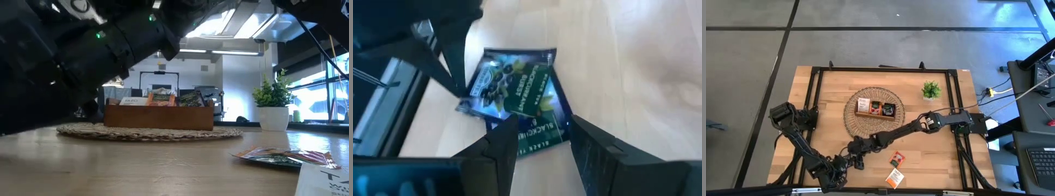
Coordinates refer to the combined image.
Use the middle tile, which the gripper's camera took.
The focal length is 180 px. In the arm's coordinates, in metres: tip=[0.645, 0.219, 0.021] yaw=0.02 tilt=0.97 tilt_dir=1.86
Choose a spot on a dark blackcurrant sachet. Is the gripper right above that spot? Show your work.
Dark blackcurrant sachet: at (511, 95)
Spot straight below the gripper: (548, 133)
Gap right in the image ≈ -0.025 m
Gap up in the image ≈ 0.030 m
Image right, in the arm's axes = (cos(yaw), sin(yaw)) = (cos(0.02), sin(0.02)) = (1.000, 0.020)
Image up, in the arm's axes = (-sin(yaw), cos(yaw)) = (-0.020, 1.000)
Move = gap right × image right + gap up × image up = -0.025 × (1.000, 0.020) + 0.030 × (-0.020, 1.000) = (-0.026, 0.029) m
Goal = tip + move = (0.645, 0.219) + (-0.026, 0.029) = (0.619, 0.248) m
Distance to move = √((-0.026)² + 0.029²) = 0.039 m
Lined up (within 0.02 m)? 0.039 ≥ 0.02, so no
